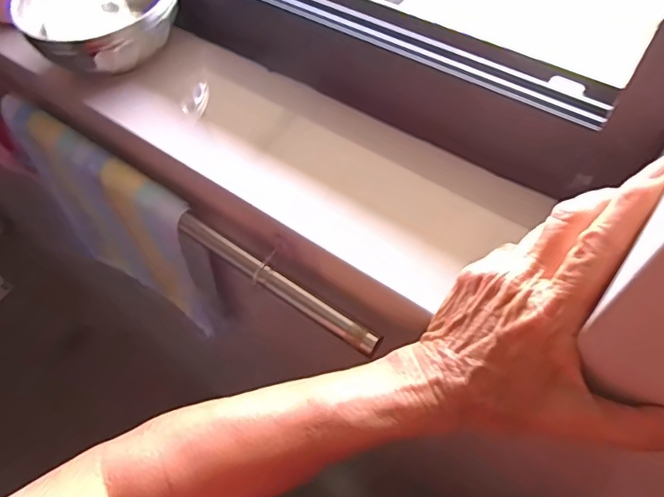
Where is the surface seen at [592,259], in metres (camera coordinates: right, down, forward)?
(0.113, 0.005, 0.232)

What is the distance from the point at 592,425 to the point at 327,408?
12.6 cm

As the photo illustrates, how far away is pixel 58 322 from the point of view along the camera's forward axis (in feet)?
5.512

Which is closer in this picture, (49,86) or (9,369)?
(49,86)

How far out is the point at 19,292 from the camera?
1.594m

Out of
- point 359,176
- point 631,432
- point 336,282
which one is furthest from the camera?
point 359,176

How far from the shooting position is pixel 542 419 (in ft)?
0.836

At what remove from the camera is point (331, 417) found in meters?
0.275

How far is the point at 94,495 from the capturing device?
0.840ft

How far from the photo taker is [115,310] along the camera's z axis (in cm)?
168.0

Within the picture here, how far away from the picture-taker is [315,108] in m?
0.575

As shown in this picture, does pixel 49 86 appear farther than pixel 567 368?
Yes

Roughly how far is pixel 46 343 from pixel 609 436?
5.983 feet

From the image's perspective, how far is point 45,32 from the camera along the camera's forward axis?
0.438m

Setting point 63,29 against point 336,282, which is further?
point 63,29

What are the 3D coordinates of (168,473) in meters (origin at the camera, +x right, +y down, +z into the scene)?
(-0.086, 0.118, 0.265)

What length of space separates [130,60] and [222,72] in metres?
0.101

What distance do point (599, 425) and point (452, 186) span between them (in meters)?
0.428

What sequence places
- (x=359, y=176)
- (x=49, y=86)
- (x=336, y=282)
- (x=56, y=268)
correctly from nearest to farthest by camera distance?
(x=336, y=282) < (x=49, y=86) < (x=359, y=176) < (x=56, y=268)

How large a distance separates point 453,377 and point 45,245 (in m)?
1.675

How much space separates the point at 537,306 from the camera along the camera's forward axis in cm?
25.0

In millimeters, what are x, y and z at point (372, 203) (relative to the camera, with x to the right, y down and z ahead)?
(49, -56, 642)

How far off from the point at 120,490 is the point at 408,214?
18.62 inches
